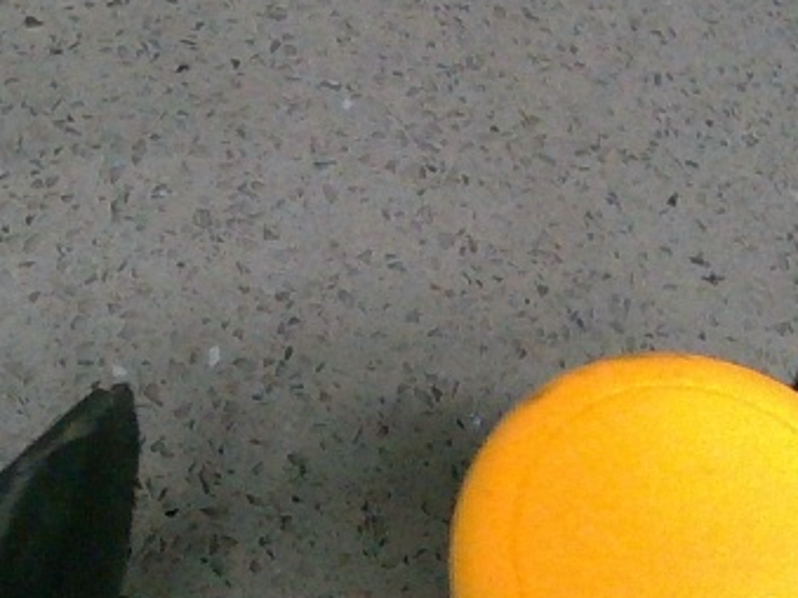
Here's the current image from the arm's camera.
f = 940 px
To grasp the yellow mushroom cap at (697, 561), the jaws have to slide right.
